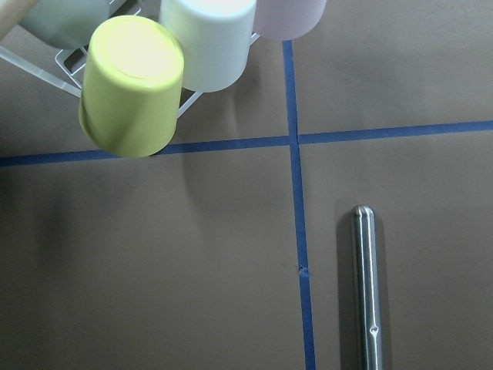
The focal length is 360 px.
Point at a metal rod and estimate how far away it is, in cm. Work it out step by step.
Position in the image: (363, 217)
Edges: (357, 288), (377, 287)
Apparent span = sqrt((377 - 357)^2 + (288 - 287)^2) = 20 px
Physical span ≈ 1.9 cm
Depth = focal length * physical span / apparent span = 360 * 1.9 / 20 = 34.2 cm
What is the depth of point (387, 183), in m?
0.362
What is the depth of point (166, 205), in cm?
36.9
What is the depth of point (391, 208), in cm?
36.2
